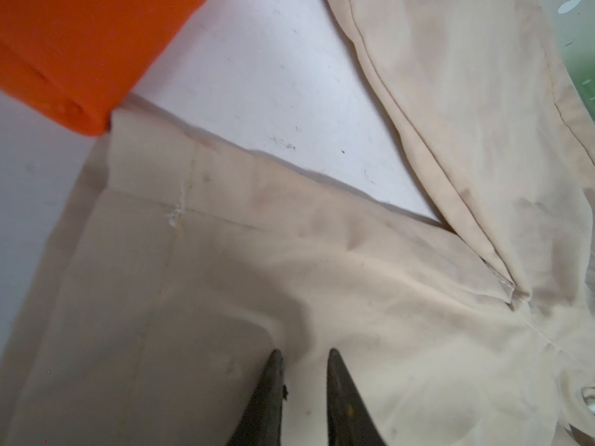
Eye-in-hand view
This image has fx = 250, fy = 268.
> Euclidean distance, fingertips → the orange shorts @ (55, 57)?
10.5 cm
